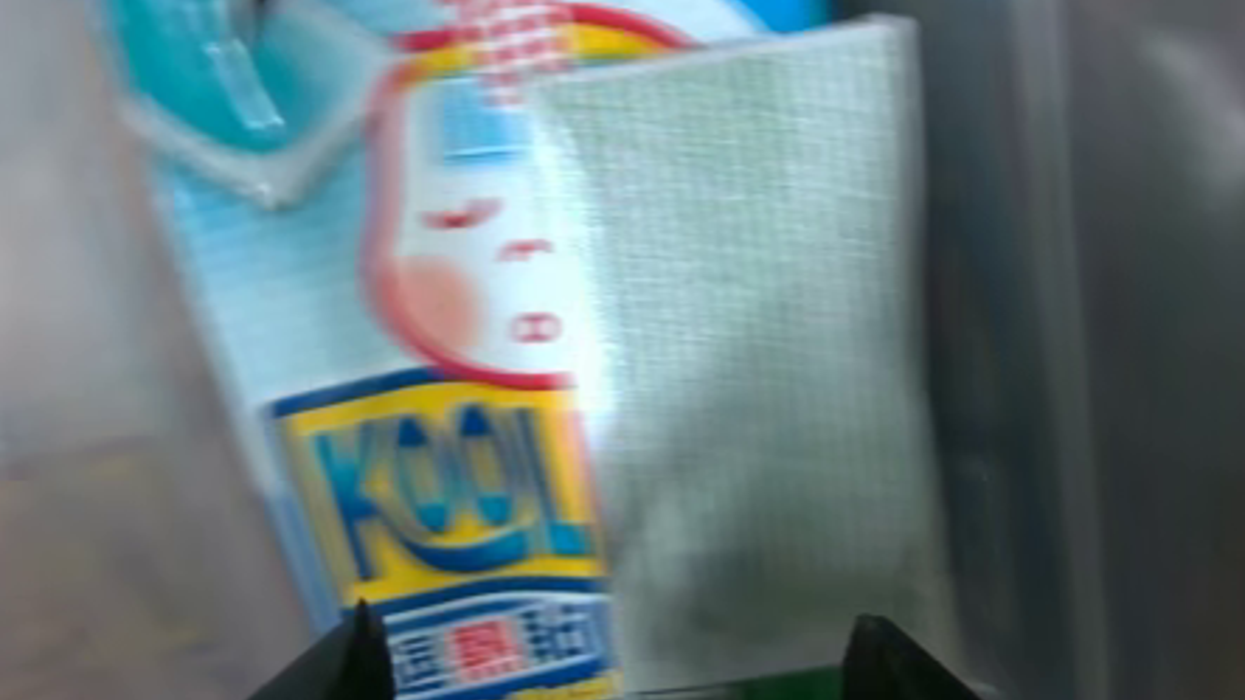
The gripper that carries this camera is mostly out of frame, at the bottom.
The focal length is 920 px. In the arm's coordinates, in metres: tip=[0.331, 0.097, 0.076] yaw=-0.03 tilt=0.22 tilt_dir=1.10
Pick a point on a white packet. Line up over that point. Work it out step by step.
White packet: pixel (751, 330)
Going straight down, the gripper lands at: (593, 551)
Error right in the image ≈ 0.020 m
Error up in the image ≈ 0.032 m
Image right, in the arm's axes = (cos(yaw), sin(yaw)) = (cos(-0.03), sin(-0.03)) = (1.000, -0.030)
Image up, in the arm's axes = (-sin(yaw), cos(yaw)) = (0.030, 1.000)
Move = error right · image right + error up · image up = 0.020 · (1.000, -0.030) + 0.032 · (0.030, 1.000) = (0.021, 0.031) m
Goal = tip + move = (0.331, 0.097) + (0.021, 0.031) = (0.352, 0.128) m
Distance to move = √(0.021² + 0.031²) = 0.037 m
Lined up before the move (within 0.02 m)? 0.037 ≥ 0.02, so no
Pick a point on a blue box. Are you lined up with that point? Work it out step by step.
Blue box: pixel (442, 513)
Going straight down, the gripper lands at: (593, 551)
Error right in the image ≈ -0.024 m
Error up in the image ≈ -0.004 m
Image right, in the arm's axes = (cos(yaw), sin(yaw)) = (cos(-0.03), sin(-0.03)) = (1.000, -0.030)
Image up, in the arm's axes = (-sin(yaw), cos(yaw)) = (0.030, 1.000)
Move = error right · image right + error up · image up = -0.024 · (1.000, -0.030) + (-0.004) · (0.030, 1.000) = (-0.024, -0.003) m
Goal = tip + move = (0.331, 0.097) + (-0.024, -0.003) = (0.307, 0.094) m
Distance to move = √((-0.024)² + (-0.003)²) = 0.024 m
Lined up (within 0.02 m)? 0.024 ≥ 0.02, so no
